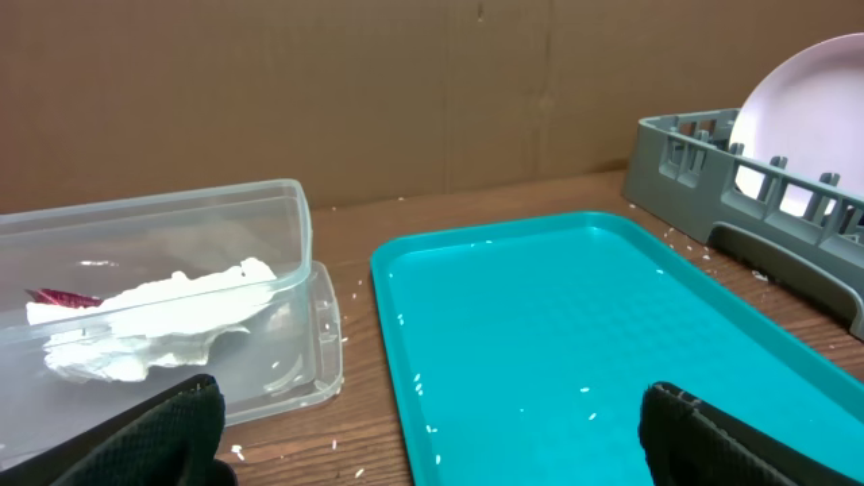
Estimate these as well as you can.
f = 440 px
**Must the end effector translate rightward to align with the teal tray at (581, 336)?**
yes

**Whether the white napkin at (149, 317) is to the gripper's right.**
no

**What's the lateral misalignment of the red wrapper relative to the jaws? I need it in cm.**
left 30.8 cm

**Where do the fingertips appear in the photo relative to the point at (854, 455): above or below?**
above

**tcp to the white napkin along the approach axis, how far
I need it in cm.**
15.0 cm

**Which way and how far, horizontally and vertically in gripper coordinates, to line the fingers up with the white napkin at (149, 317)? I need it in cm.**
left 17.5 cm, down 8.7 cm

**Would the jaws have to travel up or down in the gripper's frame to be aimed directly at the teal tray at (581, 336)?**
down

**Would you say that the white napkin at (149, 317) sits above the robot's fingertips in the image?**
yes

